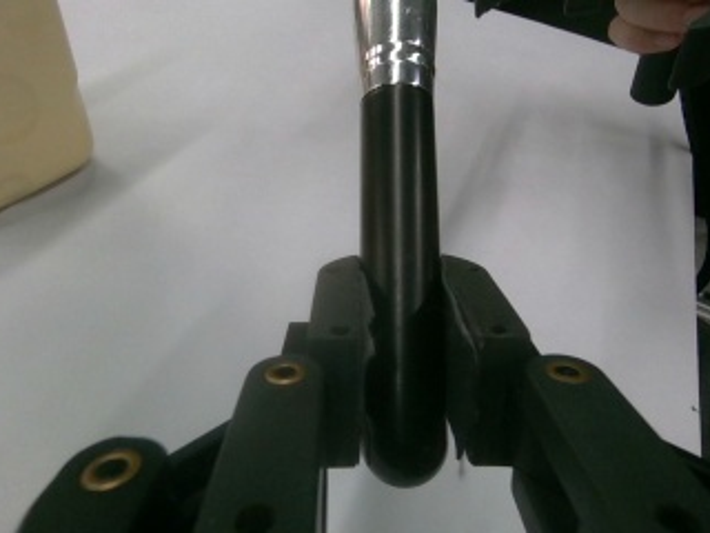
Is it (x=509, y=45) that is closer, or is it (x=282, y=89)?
(x=282, y=89)

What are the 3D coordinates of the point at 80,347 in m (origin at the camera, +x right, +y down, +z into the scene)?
(-0.097, 0.029, 0.169)

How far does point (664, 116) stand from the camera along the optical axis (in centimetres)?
38.4

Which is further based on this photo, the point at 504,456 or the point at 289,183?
the point at 289,183

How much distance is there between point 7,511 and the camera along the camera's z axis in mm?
132

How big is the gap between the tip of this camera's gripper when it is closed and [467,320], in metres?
0.04

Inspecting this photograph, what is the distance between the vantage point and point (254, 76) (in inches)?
12.75

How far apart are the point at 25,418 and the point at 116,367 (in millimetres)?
29

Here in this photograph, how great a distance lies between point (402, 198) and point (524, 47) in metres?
0.43

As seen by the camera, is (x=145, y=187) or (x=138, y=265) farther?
(x=145, y=187)

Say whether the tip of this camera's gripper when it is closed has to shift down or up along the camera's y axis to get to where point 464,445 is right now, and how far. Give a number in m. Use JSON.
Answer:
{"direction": "down", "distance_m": 0.022}

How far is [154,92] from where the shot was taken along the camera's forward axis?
292mm

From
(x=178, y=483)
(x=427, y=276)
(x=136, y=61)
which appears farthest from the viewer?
(x=136, y=61)

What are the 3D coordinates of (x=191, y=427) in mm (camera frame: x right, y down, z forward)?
(-53, 52, 156)

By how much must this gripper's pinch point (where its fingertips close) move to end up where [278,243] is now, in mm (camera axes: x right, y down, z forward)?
(-44, -18, 106)

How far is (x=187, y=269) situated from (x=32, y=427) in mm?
78

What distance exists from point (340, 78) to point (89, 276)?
0.739ft

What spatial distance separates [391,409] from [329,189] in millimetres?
181

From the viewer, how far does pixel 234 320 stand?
0.19m

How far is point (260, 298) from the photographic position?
0.20m

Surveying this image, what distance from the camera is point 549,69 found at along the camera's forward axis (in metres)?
0.41

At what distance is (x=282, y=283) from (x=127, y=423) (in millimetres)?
79

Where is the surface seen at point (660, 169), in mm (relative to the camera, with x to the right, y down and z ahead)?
(206, -65, 323)

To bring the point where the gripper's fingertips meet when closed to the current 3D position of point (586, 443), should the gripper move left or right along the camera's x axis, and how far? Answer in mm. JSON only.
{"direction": "right", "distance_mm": 18}

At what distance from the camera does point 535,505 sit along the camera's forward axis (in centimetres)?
6.7

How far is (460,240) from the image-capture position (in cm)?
24.1

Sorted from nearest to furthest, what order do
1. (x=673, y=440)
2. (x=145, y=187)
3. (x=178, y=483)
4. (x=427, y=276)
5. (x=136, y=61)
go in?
1. (x=178, y=483)
2. (x=427, y=276)
3. (x=673, y=440)
4. (x=145, y=187)
5. (x=136, y=61)
